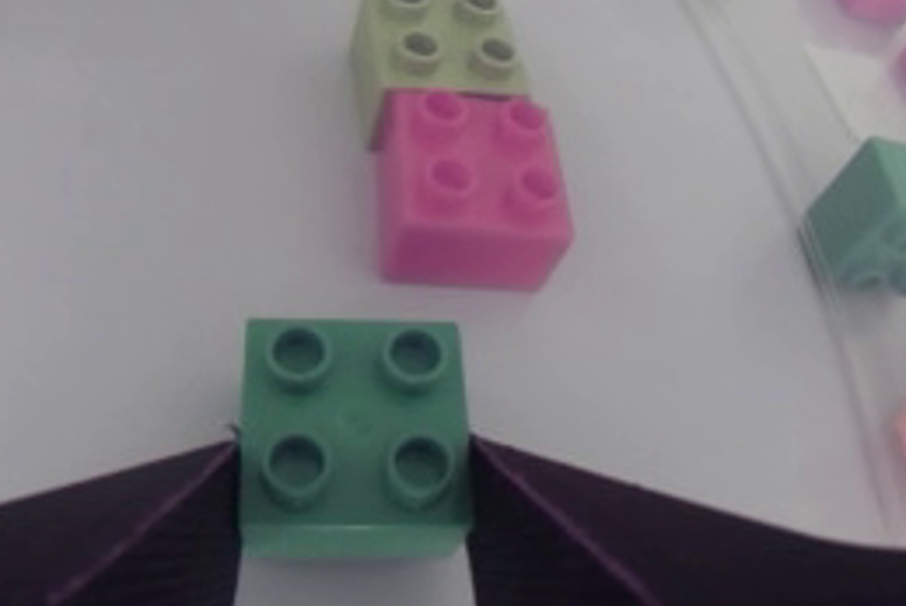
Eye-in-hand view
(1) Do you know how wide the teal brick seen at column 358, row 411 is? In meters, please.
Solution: That'd be about 0.030 m.
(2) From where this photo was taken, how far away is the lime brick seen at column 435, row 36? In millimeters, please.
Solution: 156 mm from the camera.
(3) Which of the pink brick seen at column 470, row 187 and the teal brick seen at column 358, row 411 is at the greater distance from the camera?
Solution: It would be the pink brick.
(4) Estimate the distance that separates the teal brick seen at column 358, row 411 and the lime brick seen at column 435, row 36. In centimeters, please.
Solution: Close to 8.3 cm.
